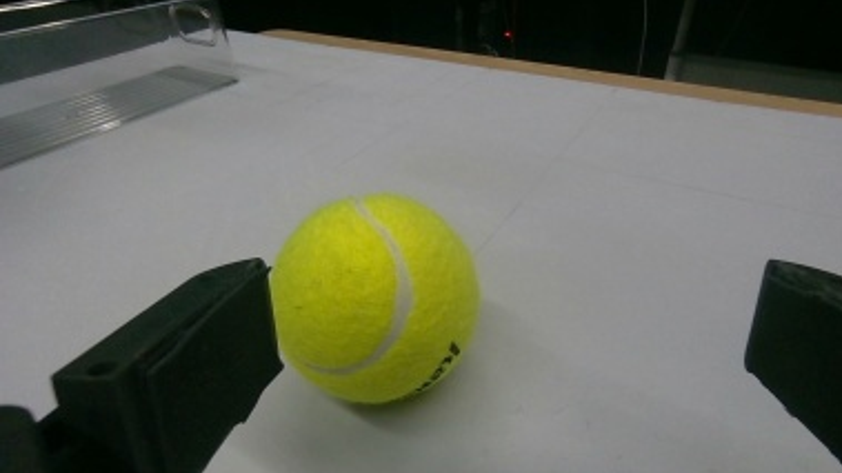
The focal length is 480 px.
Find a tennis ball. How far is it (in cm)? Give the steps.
Pixel: (374, 278)
Opposite edges: (355, 197), (395, 398)
Size in pixels = √((395 − 355)² + (398 − 197)²) = 205 px
Real size ≈ 6.0 cm
Depth = focal length × real size / size in pixels = 480 × 6.0 / 205 = 14.0 cm
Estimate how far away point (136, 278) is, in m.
0.218
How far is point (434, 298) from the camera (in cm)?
13.5
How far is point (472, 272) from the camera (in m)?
0.153
